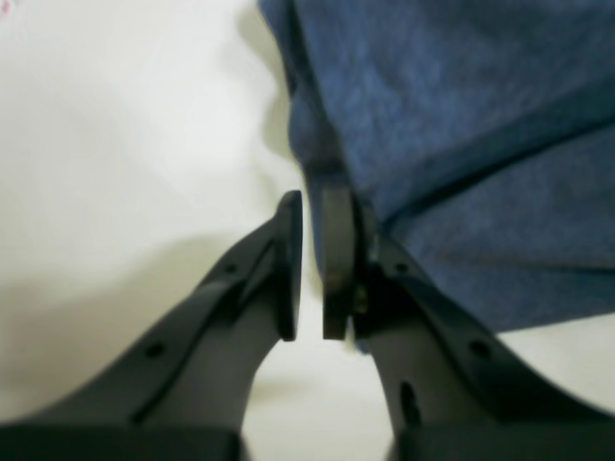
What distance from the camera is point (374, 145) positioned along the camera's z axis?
16.4cm

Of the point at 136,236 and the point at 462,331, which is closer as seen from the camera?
the point at 462,331

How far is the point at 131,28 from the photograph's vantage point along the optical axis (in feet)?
0.636

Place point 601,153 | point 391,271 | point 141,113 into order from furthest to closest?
point 141,113
point 601,153
point 391,271

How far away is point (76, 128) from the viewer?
210 mm

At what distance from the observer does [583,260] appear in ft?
0.498

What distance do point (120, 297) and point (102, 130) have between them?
10.0cm

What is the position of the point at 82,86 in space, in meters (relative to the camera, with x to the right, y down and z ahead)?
(-0.130, -0.084, 0.206)

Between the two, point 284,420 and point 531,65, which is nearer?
point 531,65

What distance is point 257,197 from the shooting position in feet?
0.624

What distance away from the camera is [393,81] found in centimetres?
16.0

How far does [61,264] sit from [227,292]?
20.3 centimetres

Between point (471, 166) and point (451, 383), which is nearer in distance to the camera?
point (451, 383)

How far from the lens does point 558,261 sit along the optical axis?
6.12 inches

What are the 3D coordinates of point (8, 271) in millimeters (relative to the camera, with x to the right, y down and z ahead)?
(-199, 27, 238)

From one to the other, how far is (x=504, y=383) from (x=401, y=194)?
12.6cm

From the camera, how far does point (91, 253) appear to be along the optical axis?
219mm

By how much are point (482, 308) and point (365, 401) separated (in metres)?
0.082

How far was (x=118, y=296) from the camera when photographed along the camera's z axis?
21.8cm

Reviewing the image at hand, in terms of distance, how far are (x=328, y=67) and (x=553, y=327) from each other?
167 millimetres

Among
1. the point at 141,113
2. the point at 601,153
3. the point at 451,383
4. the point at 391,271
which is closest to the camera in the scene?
the point at 451,383

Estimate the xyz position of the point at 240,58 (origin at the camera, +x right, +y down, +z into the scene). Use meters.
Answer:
(-0.034, -0.089, 0.181)

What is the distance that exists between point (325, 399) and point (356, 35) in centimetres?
19.1
